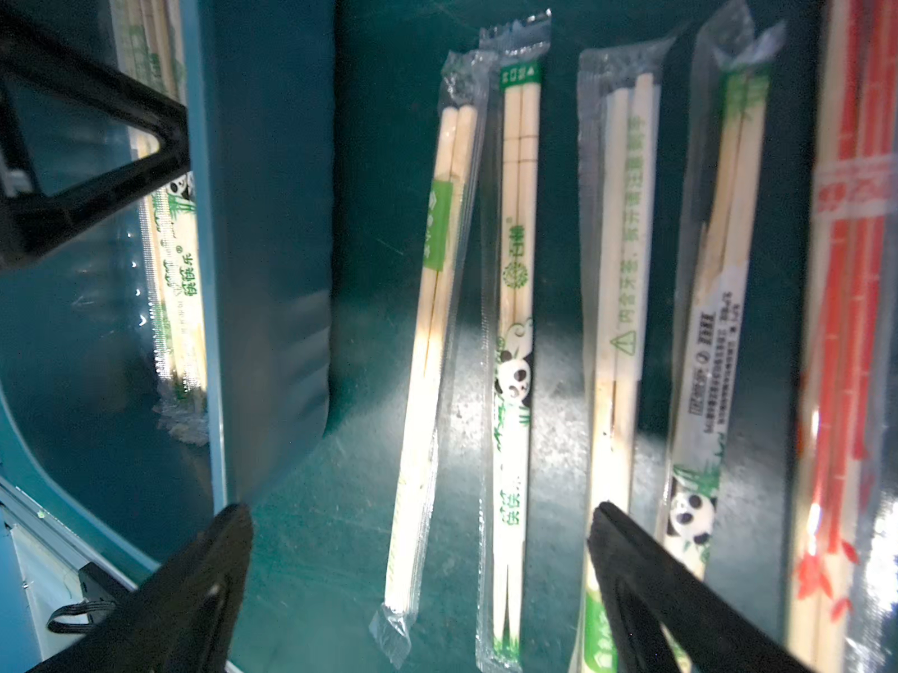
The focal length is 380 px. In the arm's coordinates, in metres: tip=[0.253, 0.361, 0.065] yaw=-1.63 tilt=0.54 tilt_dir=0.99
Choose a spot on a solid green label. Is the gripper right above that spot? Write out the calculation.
Solid green label: at (440, 197)
Spot straight below the gripper: (480, 440)
Error right in the image: about -0.016 m
Error up in the image: about 0.081 m
Image right, in the arm's axes = (cos(yaw), sin(yaw)) = (cos(-1.63), sin(-1.63)) = (-0.059, -0.998)
Image up, in the arm's axes = (-sin(yaw), cos(yaw)) = (0.998, -0.059)
Move = error right * image right + error up * image up = -0.016 * (-0.059, -0.998) + 0.081 * (0.998, -0.059) = (0.082, 0.011) m
Goal = tip + move = (0.253, 0.361) + (0.082, 0.011) = (0.335, 0.372) m
Length of the move = sqrt(0.082^2 + 0.011^2) = 0.083 m
Lined up (within 0.02 m)? 0.083 >= 0.02, so no
